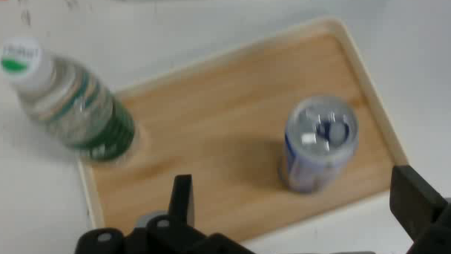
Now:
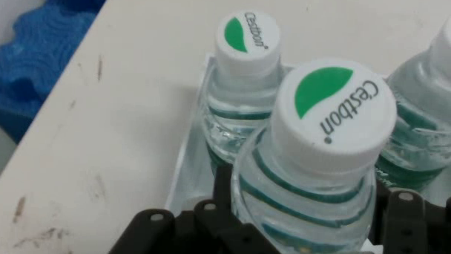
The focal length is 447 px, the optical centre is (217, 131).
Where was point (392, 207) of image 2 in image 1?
on the gripper
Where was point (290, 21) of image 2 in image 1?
out of view
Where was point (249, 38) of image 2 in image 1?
out of view
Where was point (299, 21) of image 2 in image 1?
out of view
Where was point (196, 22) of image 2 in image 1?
out of view
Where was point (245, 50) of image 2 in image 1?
out of view
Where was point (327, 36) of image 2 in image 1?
out of view
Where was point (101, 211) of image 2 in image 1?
out of view
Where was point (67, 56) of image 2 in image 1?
out of view
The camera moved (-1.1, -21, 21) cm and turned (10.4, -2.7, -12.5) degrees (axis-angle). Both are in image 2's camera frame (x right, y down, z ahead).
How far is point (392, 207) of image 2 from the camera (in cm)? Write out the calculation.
In image 1: it moves with the camera, so can't triangulate
Depth by eye ≈ 14.1 cm
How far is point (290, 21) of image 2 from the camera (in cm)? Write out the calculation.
In image 1: out of view, so can't triangulate
Depth by eye ≈ 45.6 cm
